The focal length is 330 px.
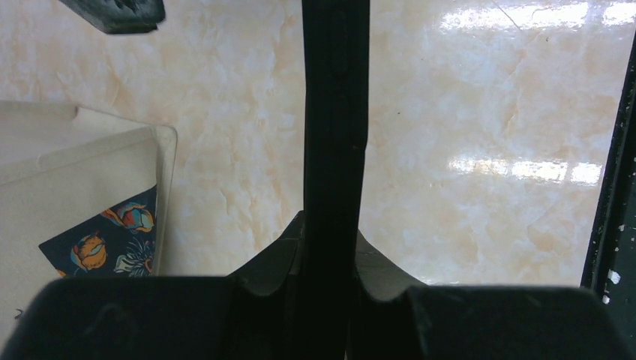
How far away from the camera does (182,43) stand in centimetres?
32.0

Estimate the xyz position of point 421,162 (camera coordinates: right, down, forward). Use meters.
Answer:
(0.080, -0.014, 0.264)

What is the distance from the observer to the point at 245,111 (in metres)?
0.308

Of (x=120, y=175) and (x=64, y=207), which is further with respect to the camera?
(x=120, y=175)

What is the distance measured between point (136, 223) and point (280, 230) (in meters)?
0.130

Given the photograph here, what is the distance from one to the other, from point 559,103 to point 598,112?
0.025 metres

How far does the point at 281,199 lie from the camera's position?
1.009ft

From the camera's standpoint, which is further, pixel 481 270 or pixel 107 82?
pixel 107 82

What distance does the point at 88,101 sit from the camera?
371 millimetres

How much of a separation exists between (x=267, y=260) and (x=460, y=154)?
0.210 m

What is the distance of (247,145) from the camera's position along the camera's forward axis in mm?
312

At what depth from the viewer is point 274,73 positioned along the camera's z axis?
0.294 m

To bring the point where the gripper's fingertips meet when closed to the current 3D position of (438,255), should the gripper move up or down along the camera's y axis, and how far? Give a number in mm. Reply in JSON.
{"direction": "down", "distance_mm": 43}

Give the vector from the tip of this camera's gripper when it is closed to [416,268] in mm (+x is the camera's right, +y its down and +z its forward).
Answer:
(80, 56, 127)

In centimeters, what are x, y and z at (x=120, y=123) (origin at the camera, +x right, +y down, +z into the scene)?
(-22.1, -6.2, 35.0)

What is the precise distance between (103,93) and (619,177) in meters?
0.484

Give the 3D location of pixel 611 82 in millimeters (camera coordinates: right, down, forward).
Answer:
(196, -67, 218)

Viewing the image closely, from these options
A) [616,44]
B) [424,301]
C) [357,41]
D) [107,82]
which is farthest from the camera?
[107,82]

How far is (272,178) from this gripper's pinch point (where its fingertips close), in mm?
167

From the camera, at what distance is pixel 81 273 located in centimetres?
23.0

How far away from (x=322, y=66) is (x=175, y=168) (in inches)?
12.68

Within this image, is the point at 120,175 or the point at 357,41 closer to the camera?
the point at 357,41

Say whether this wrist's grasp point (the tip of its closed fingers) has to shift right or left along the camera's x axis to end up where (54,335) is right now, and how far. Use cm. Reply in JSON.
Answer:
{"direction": "left", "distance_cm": 2.6}

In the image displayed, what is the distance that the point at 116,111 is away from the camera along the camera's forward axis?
359 millimetres

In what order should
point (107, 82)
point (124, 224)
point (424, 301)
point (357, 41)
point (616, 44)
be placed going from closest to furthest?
point (424, 301) < point (357, 41) < point (616, 44) < point (124, 224) < point (107, 82)

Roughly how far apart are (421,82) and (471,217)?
114 millimetres

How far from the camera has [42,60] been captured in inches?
15.21
